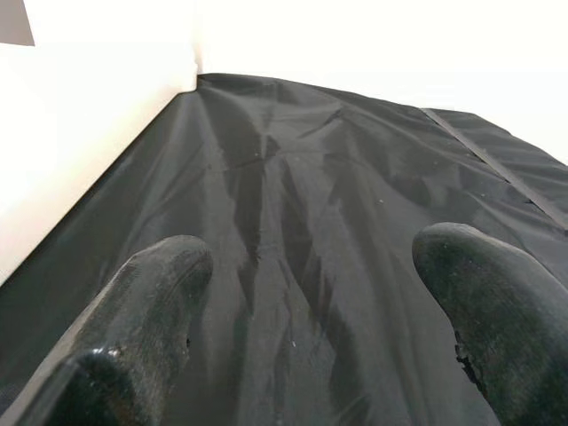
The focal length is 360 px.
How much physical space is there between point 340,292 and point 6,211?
0.649ft

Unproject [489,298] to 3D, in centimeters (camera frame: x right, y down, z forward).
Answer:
(4.1, 1.8, 7.1)

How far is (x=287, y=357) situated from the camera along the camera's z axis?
0.509ft

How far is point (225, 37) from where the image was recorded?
1.740 feet

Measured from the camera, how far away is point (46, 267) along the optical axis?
0.186 metres

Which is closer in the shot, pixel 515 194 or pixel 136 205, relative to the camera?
pixel 136 205

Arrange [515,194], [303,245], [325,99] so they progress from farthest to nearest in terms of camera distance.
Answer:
[325,99], [515,194], [303,245]

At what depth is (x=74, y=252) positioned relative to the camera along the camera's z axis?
19.7 centimetres

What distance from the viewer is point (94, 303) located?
0.066 metres

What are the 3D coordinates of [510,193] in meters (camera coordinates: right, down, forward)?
(0.218, -0.014, 0.342)

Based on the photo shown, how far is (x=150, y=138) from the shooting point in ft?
1.116

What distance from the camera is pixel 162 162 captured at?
0.983 feet

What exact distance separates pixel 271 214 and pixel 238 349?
109 millimetres

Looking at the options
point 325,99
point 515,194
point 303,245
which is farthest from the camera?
point 325,99

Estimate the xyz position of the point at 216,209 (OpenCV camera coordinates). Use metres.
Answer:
(-0.046, 0.001, 0.245)

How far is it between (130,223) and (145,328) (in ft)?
0.579

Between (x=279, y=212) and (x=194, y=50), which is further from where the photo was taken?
(x=194, y=50)

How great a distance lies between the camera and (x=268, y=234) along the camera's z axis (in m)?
0.226

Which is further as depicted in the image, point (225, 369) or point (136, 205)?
point (136, 205)

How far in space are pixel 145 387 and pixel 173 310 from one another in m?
0.015

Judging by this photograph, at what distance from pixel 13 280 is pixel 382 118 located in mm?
444

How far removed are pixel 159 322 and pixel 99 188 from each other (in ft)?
0.734

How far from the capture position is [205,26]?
0.524 metres
